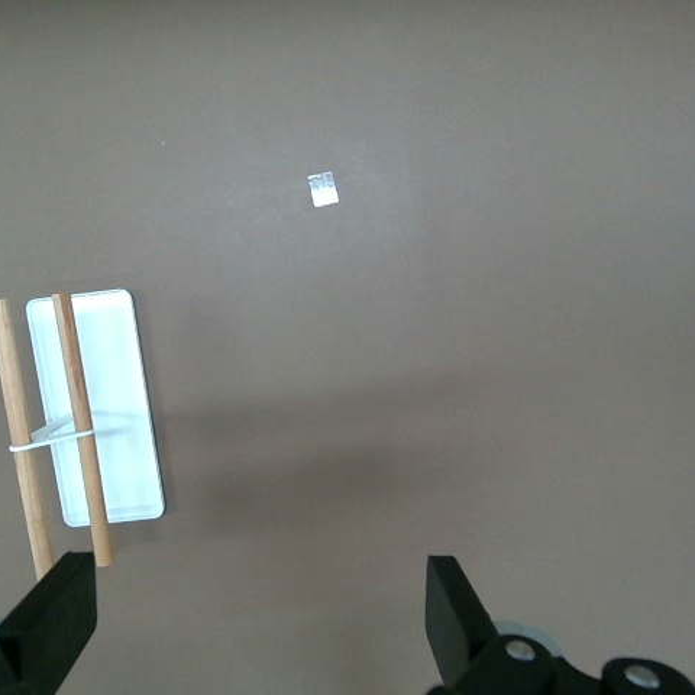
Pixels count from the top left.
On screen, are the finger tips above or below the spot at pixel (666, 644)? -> Above
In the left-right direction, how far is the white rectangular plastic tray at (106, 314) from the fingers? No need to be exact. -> Left 7 inches
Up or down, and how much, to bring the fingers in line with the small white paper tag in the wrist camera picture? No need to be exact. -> Up 7 inches
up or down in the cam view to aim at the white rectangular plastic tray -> Up
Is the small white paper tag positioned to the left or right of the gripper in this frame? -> Right
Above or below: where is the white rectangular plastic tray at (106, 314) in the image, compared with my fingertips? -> Above
